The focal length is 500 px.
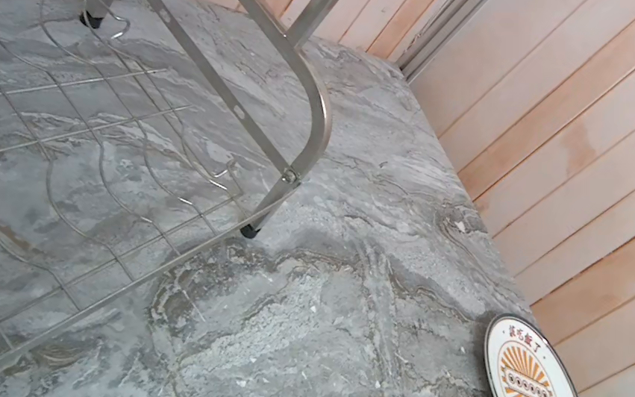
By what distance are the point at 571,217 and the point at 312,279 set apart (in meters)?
0.43

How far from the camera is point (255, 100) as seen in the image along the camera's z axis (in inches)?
22.38

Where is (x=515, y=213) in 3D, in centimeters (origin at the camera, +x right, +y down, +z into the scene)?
(30.8, 2.2, 74.1)

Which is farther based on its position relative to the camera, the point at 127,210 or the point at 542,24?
the point at 542,24

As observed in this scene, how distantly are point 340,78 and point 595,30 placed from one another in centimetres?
37.3

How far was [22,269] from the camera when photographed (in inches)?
14.02

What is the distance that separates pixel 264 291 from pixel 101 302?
0.12 meters

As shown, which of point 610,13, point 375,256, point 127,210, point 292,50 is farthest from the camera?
point 610,13

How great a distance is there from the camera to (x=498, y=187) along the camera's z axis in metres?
0.76

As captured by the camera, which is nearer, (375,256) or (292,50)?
(292,50)

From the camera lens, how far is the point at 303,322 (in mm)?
447

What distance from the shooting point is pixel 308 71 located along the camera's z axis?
1.222 ft

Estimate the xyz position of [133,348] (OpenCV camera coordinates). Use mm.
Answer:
(-111, 87, 365)

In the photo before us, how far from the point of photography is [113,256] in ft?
1.28

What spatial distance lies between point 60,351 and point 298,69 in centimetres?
21.8

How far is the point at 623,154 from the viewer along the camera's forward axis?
62.4 centimetres

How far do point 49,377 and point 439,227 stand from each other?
43.5cm

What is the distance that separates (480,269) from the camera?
648 millimetres

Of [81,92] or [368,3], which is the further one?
[368,3]

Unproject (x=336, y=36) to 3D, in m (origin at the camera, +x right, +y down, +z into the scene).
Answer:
(0.033, -0.231, 0.762)

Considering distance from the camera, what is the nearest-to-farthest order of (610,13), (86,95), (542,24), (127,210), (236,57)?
1. (127,210)
2. (86,95)
3. (236,57)
4. (610,13)
5. (542,24)

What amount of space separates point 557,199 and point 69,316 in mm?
608

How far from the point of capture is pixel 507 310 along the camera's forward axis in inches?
24.98
